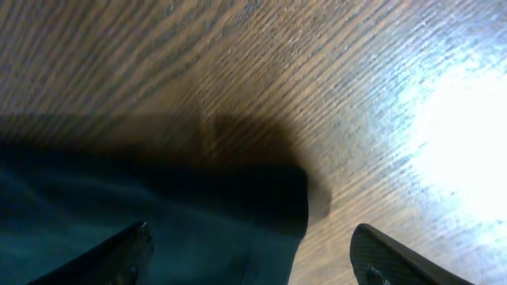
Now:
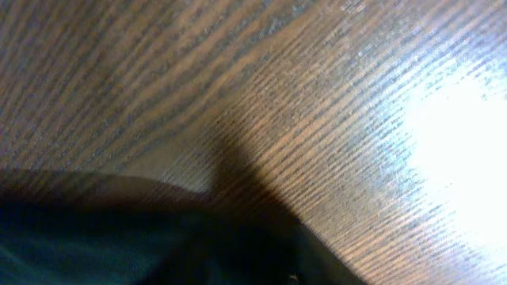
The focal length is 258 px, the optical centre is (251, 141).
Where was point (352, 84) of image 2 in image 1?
[348, 18]
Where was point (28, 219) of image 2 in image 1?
[45, 162]
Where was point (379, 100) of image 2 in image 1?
[373, 34]
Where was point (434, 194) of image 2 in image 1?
[424, 128]
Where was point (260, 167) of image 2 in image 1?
[261, 104]
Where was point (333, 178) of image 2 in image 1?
[329, 114]
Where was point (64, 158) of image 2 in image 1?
[77, 101]
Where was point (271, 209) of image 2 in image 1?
[272, 147]
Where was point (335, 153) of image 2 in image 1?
[332, 89]
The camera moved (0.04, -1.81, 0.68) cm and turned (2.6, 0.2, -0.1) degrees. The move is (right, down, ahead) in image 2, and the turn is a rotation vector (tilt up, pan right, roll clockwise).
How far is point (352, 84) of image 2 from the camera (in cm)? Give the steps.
Match in image 1: (348, 18)
Lens distortion: small
With the camera's turn undone = (348, 18) rotated by (-2.6, -0.2, 0.1) degrees = (345, 32)
Parallax in y = 32 − 84 = -52 px
Pixels from centre = 32 − 141 = -109 px
Depth = (focal length × move down − pixels from centre × move ahead) / parallax = (258 × (-1.81) − (-109) × 0.68) / (-52) = (-466.98 − (-74.12)) / (-52) = -392.86 / (-52) = 7.6 cm
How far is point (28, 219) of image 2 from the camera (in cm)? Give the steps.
Match in image 1: (45, 162)
Lens distortion: small
With the camera's turn undone = (45, 162) rotated by (-2.6, -0.2, 0.1) degrees = (42, 174)
Parallax in y = 174 − 219 = -45 px
Pixels from centre = 174 − 141 = 33 px
Depth = (focal length × move down − pixels from centre × move ahead) / parallax = (258 × (-1.81) − 33 × 0.68) / (-45) = (-466.98 − 22.44) / (-45) = -489.42 / (-45) = 10.9 cm
